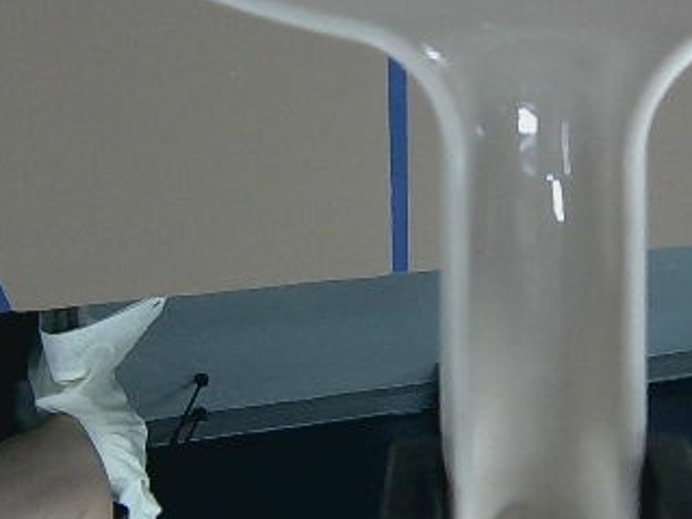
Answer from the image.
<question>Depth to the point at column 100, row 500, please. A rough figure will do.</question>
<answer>Roughly 107 centimetres.</answer>
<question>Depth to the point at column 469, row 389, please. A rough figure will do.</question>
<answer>Roughly 15 centimetres.</answer>
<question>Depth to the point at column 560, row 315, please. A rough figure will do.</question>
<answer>Roughly 15 centimetres.</answer>
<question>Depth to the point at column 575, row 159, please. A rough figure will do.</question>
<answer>Roughly 15 centimetres.</answer>
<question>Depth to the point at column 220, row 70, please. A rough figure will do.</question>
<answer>Roughly 50 centimetres.</answer>
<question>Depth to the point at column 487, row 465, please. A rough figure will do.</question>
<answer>Roughly 15 centimetres.</answer>
